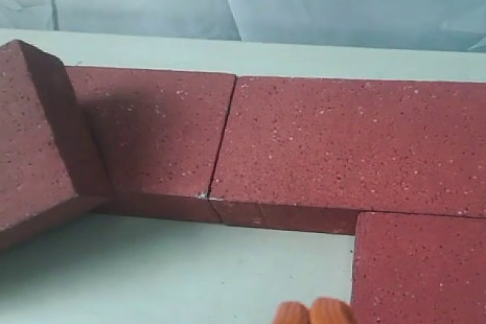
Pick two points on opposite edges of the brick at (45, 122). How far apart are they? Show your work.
Physical size ≈ 12.7 cm
Endpoints: (45, 53), (45, 229)
Size in pixels = 229 - 53 = 176 px
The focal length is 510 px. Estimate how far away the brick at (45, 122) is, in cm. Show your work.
Distance = focal length · physical size / size in pixels = 510 · 12.7 / 176 = 36.8 cm
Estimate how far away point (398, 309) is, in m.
0.330
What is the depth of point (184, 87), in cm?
43.0
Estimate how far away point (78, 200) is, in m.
0.350
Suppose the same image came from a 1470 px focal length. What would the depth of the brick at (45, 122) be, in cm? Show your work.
Distance = focal length · physical size / size in pixels = 1470 · 12.7 / 176 = 106.1 cm
